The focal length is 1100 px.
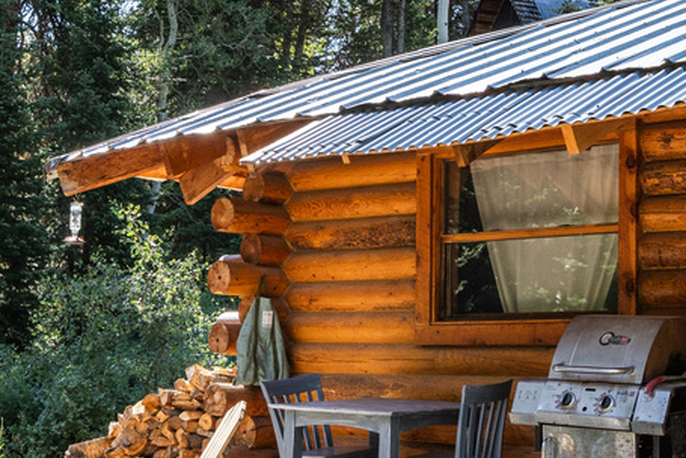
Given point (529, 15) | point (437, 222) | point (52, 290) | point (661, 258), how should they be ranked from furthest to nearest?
point (529, 15) → point (52, 290) → point (437, 222) → point (661, 258)

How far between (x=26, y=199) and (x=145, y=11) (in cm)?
549

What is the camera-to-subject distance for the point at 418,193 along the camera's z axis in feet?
22.0

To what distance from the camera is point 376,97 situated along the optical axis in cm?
586

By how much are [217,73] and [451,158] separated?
1342cm

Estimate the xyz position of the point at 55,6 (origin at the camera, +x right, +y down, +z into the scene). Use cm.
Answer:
(-489, -378, 1979)

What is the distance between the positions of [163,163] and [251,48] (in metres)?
12.7

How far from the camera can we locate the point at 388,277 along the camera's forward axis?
6.88 m

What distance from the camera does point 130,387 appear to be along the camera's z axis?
13098 millimetres

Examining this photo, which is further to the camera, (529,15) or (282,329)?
(529,15)

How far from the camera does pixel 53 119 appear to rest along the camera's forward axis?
19.1m

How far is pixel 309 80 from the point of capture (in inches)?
312

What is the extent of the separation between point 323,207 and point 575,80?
2884 millimetres

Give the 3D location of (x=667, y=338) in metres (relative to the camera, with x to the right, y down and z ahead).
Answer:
(1.50, 0.50, 4.97)

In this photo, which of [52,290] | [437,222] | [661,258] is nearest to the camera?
[661,258]

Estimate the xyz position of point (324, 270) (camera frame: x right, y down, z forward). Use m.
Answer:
(-0.11, 0.28, 7.25)

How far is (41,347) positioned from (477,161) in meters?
9.25

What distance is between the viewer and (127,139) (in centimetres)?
707

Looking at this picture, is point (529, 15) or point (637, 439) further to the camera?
point (529, 15)

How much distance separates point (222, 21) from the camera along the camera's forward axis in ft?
64.5

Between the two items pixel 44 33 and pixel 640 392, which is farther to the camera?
pixel 44 33

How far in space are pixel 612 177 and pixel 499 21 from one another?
15430 mm

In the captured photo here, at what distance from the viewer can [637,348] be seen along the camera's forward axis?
4.88m
